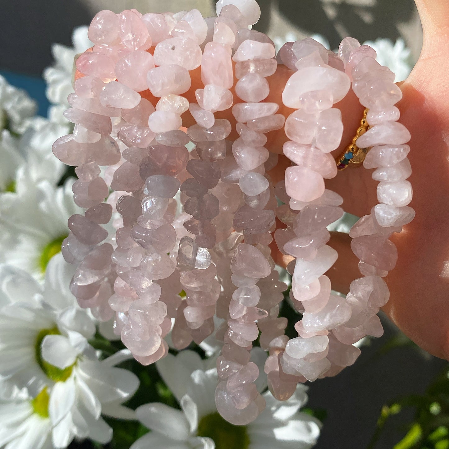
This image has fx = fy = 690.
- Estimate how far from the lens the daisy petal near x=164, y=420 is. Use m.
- About 0.19 meters.
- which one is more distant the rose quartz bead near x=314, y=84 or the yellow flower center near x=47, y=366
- The yellow flower center.
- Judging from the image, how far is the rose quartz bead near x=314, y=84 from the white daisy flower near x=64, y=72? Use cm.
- About 13 centimeters.
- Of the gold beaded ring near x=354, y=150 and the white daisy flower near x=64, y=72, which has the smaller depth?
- The gold beaded ring.
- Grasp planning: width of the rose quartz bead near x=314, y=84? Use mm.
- About 9 millimeters.
